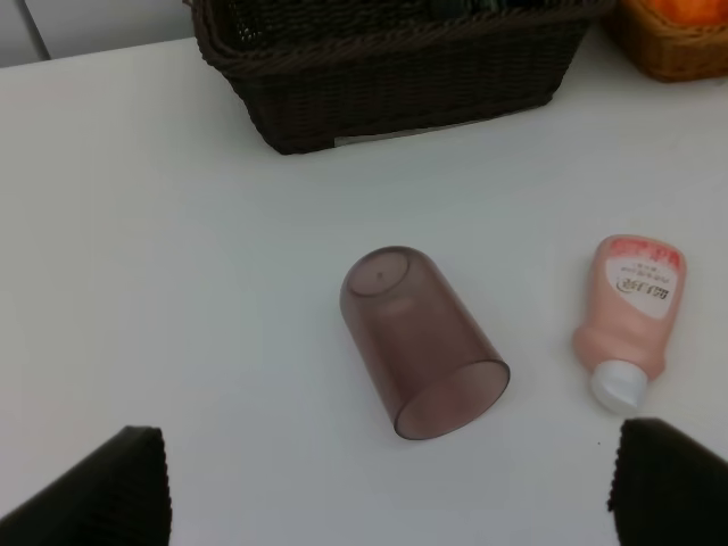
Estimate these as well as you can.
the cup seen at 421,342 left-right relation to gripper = right
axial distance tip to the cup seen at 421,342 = 7.5 in
